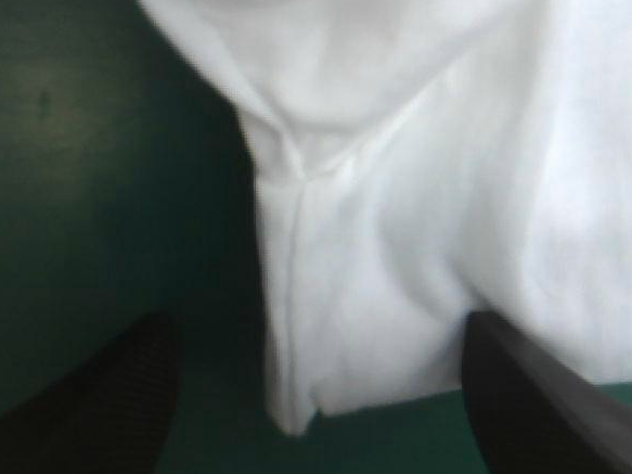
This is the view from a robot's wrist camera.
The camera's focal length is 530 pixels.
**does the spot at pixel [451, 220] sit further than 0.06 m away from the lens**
yes

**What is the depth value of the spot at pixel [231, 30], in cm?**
10 cm, roughly.

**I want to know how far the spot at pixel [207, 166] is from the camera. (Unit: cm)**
11 cm, roughly.

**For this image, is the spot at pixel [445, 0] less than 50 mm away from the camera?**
no

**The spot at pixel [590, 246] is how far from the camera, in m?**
The spot at pixel [590, 246] sits about 0.12 m away.

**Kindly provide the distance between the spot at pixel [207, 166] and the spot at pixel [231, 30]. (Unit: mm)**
That's roughly 27 mm.

